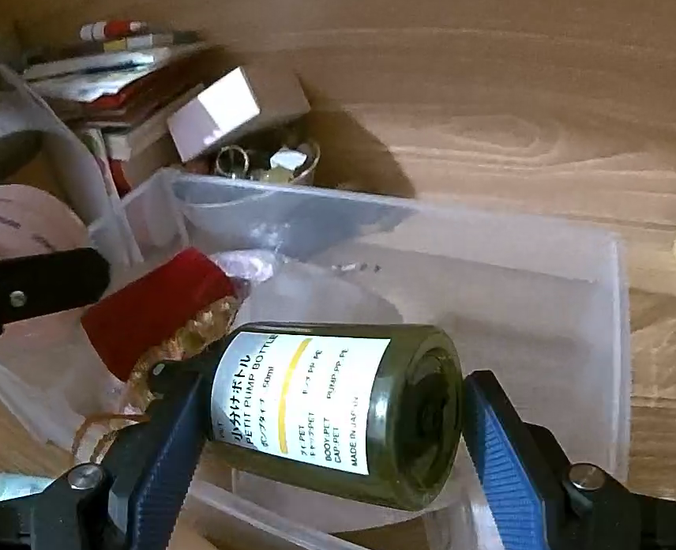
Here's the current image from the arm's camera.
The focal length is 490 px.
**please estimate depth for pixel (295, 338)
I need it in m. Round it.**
0.11 metres.

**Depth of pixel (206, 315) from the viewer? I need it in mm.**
200 millimetres.

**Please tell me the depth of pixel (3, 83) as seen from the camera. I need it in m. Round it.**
0.24 metres.

